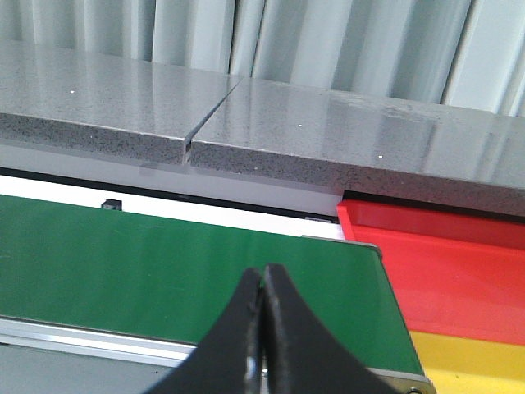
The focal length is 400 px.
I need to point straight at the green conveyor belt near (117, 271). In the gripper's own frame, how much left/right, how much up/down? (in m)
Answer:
Left: 0.112 m, then down: 0.096 m
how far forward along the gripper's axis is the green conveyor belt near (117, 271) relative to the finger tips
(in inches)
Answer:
6.6 in
